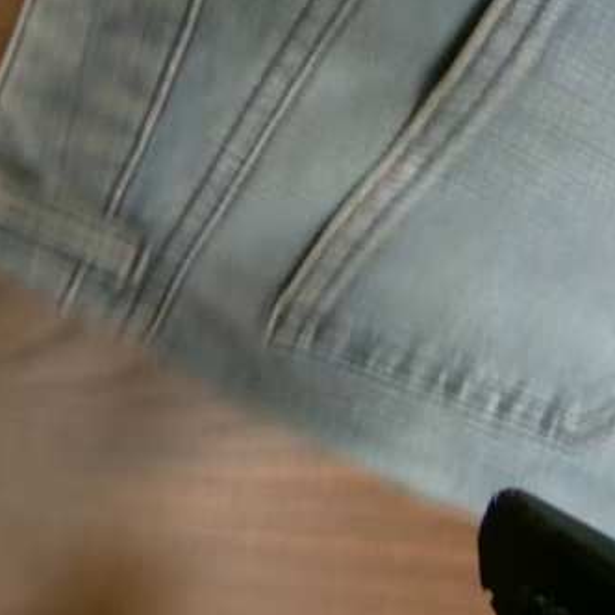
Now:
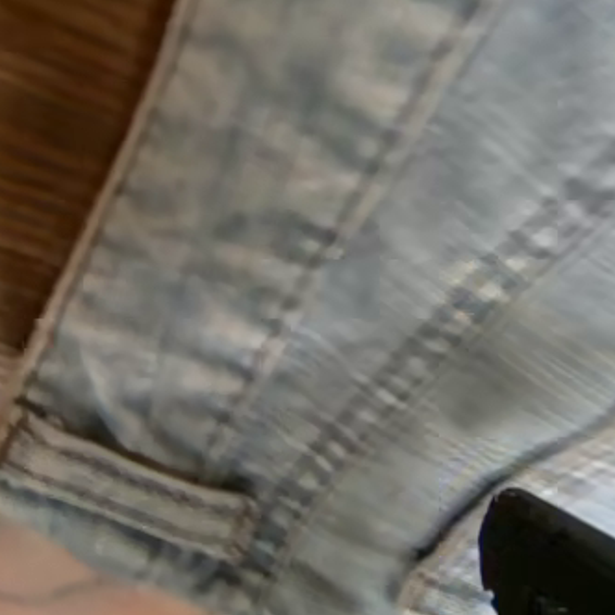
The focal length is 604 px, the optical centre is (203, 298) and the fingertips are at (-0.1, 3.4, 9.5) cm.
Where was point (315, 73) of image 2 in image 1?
out of view
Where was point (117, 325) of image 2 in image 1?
[39, 99]
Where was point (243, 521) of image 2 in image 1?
[142, 253]
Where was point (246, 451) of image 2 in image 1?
[141, 200]
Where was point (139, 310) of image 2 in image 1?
[54, 87]
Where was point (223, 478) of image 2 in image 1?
[126, 222]
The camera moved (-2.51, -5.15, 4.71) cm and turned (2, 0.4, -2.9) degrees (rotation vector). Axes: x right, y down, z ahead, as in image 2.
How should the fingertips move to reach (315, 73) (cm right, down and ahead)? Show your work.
In image 1: out of view, so can't triangulate
Estimated depth ≈ 9.4 cm
Right of the camera = (x − centre x) × depth / focal length = (315 − 203) × 9.4 / 604 = 1.7 cm
Down from the camera = (y − centre y) × depth / focal length = (73 − 298) × 9.4 / 604 = -3.5 cm
From the fingertips = (right, down, depth) − fingertips = (1.7, -3.5, 9.4) − (-0.1, 3.4, 9.5) = (1.8, -6.9, -0.1) cm
Would closing now pinch that exact spot? no
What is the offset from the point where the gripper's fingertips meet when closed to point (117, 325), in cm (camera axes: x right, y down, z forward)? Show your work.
In image 1: (39, 99)
Lens distortion: small
With the camera's turn undone = (39, 99) rotated by (-2, -0.4, 2.9) degrees = (46, 114)
Shift in y = 114 − 325 = -211 px
Pixels from centre = 114 − 298 = -184 px
Depth = (focal length × move down − pixels from centre × move ahead) / shift = (604 × (-5.15) − (-184) × 4.71) / (-211) = (-3110.6 − (-866.64)) / (-211) = -2243.96 / (-211) = 10.6 cm
Right of the camera = (x − centre x) × depth / focal length = (117 − 203) × 10.6 / 604 = -1.5 cm
Down from the camera = (y − centre y) × depth / focal length = (325 − 298) × 10.6 / 604 = 0.5 cm
From the fingertips = (right, down, depth) − fingertips = (-1.5, 0.5, 10.6) − (-0.1, 3.4, 9.5) = (-1.4, -2.9, 1.1) cm
Would closing now pinch that exact spot? no
